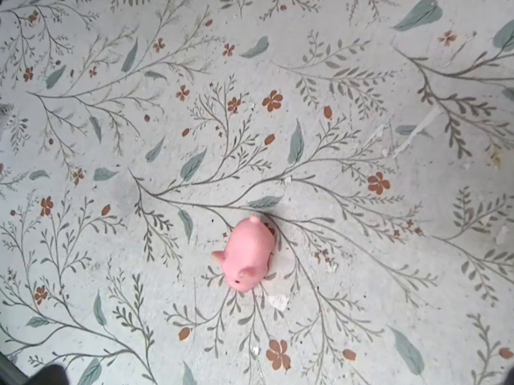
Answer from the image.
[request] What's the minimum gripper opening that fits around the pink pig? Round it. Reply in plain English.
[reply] The width across the pink pig works out to 4 centimeters.
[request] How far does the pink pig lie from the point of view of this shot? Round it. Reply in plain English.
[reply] From the viewpoint of this photo, the pink pig is 29 centimeters away.
